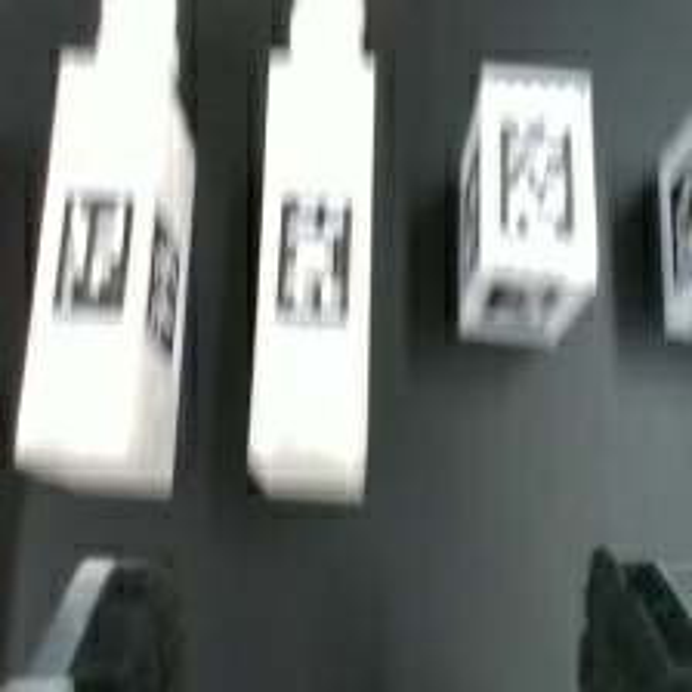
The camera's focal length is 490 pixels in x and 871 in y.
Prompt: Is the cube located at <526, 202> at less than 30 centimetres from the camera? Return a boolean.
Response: True

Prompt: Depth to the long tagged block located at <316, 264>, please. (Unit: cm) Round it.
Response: About 13 centimetres

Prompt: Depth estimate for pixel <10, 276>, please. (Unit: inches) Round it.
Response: About 7 inches

